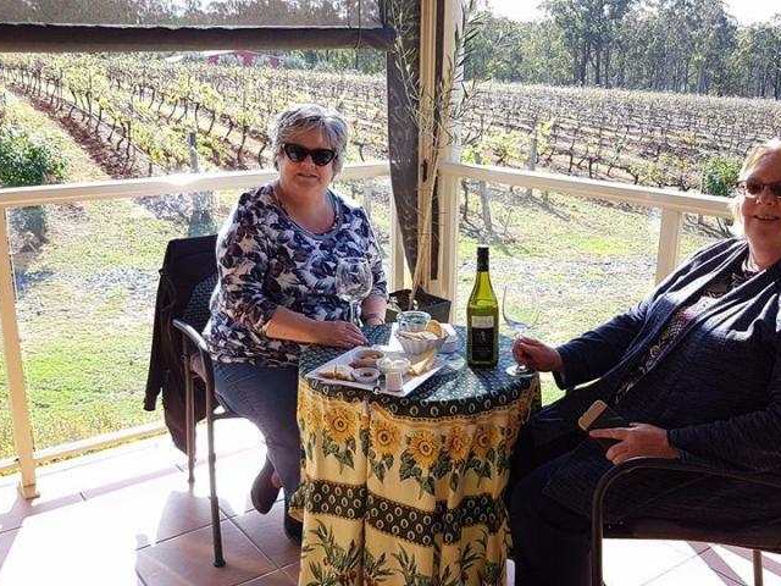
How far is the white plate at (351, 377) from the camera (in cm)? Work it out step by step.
Edge pixels: (305, 376), (446, 365)
Actual size ≈ 33.3 cm
Size in the image = √((446 - 305)² + (376 - 365)²) = 141 px
Focal length ≈ 790 px
Distance = focal length · actual size / size in the image = 790 · 33.3 / 141 = 186.6 cm
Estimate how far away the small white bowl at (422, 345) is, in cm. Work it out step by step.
Edge pixels: (395, 337), (443, 338)
Actual size ≈ 12.5 cm
Size in the image = √((443 - 395)² + (338 - 337)²) = 48 px
Distance = focal length · actual size / size in the image = 790 · 12.5 / 48 = 205.7 cm
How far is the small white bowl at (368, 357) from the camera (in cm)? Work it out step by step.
Edge pixels: (349, 365), (383, 353)
Actual size ≈ 9.1 cm
Size in the image = √((383 - 349)² + (365 - 353)²) = 36 px
Distance = focal length · actual size / size in the image = 790 · 9.1 / 36 = 199.7 cm
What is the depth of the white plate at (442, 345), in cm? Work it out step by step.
Edge pixels: (390, 340), (458, 340)
Actual size ≈ 18.4 cm
Size in the image = 458 - 390 = 68 px
Distance = focal length · actual size / size in the image = 790 · 18.4 / 68 = 213.8 cm
